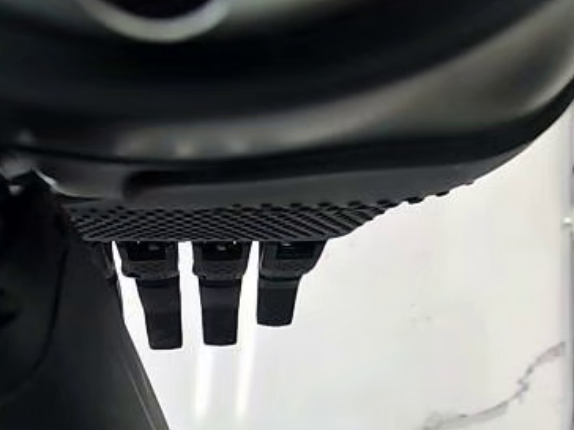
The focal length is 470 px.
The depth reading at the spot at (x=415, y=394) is 40.8 cm.
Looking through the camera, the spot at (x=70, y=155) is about 5.9 cm away.
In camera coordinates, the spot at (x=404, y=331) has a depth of 42.6 cm.
